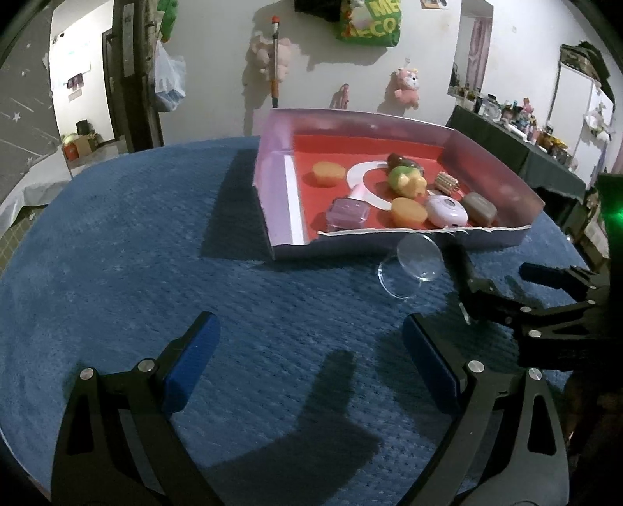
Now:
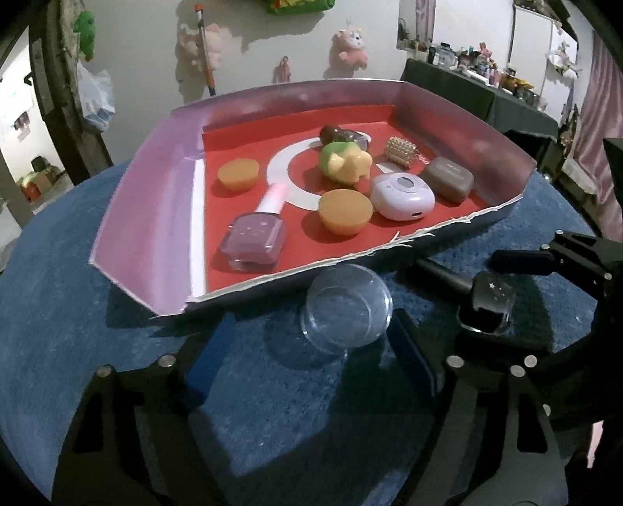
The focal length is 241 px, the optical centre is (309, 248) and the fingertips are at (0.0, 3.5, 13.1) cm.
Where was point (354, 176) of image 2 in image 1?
[415, 192]
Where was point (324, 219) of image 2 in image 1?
[395, 213]
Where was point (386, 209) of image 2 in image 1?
[434, 217]
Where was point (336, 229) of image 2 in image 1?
[402, 222]
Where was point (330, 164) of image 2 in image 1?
[399, 180]
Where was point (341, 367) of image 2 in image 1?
[402, 307]
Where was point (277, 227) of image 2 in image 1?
[367, 210]
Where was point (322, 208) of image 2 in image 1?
[393, 207]
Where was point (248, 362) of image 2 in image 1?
[336, 293]
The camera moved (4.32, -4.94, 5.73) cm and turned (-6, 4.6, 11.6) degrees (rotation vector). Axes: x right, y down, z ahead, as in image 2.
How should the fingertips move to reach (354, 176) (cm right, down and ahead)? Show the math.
Same point in image 1: (415, 192)
Lens distortion: too large to triangulate
Depth ≈ 18.8 cm
Right of the camera ≈ 3.7 cm
Down from the camera ≈ -5.8 cm
From the fingertips = (right, down, depth) - fingertips = (3.7, -5.8, 18.8) - (0.0, 3.5, 13.1) = (3.7, -9.3, 5.7) cm
Between the fingers? no
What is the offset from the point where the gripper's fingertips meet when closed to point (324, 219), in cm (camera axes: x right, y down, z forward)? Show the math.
Same point in image 1: (395, 213)
Lens distortion: small
With the camera's turn undone = (395, 213) rotated by (6, -4.6, -11.6) degrees = (364, 173)
Parallax in y = 173 - 219 = -46 px
Pixels from centre = 173 - 248 = -75 px
Depth = (focal length * move down - pixels from centre * move ahead) / parallax = (241 * (-4.94) - (-75) * 5.73) / (-46) = (-1190.54 - (-429.75)) / (-46) = -760.79 / (-46) = 16.5 cm
Right of the camera = (x - centre x) * depth / focal length = (324 - 309) * 16.5 / 241 = 1.0 cm
Down from the camera = (y - centre y) * depth / focal length = (219 - 248) * 16.5 / 241 = -2.0 cm
From the fingertips = (right, down, depth) - fingertips = (1.0, -2.0, 16.5) - (0.0, 3.5, 13.1) = (1.0, -5.5, 3.4) cm
Between the fingers? no
